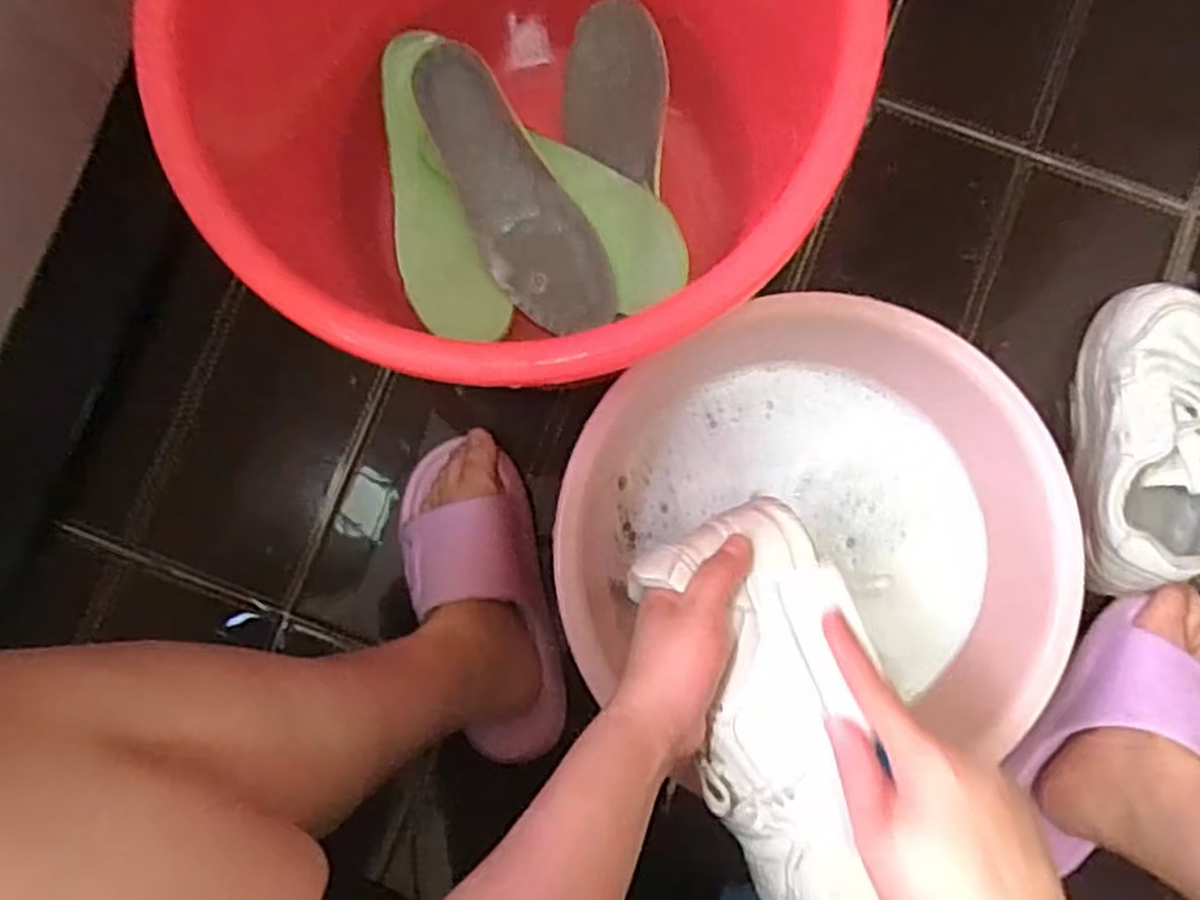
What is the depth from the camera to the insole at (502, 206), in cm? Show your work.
Edge pixels: (420, 57), (596, 328)
True size across the line of sight ≈ 22.6 cm
Size in the image = √((596 − 420)² + (328 − 57)²) = 323 px
Focal length ≈ 800 px
Depth = focal length × true size / size in the image = 800 × 22.6 / 323 = 56.0 cm
